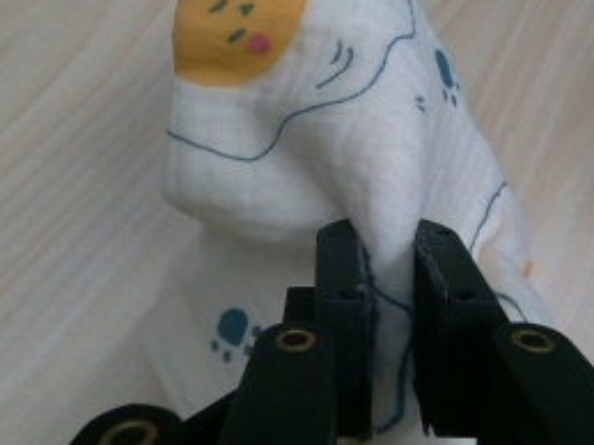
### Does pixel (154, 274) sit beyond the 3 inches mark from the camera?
yes

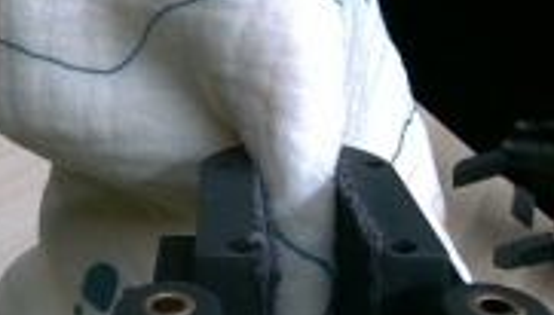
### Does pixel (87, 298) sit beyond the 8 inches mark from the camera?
no

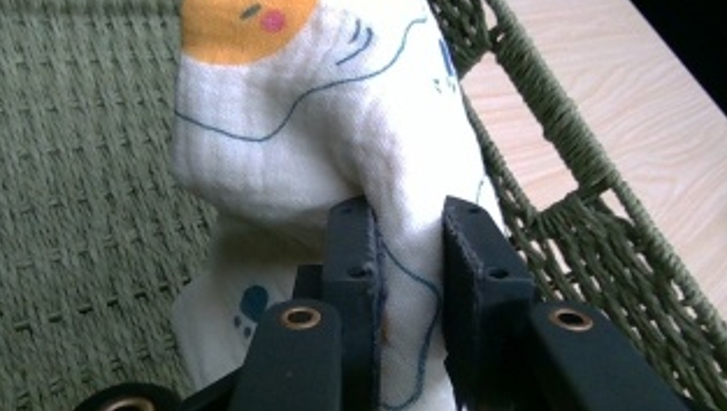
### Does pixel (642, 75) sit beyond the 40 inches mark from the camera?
no

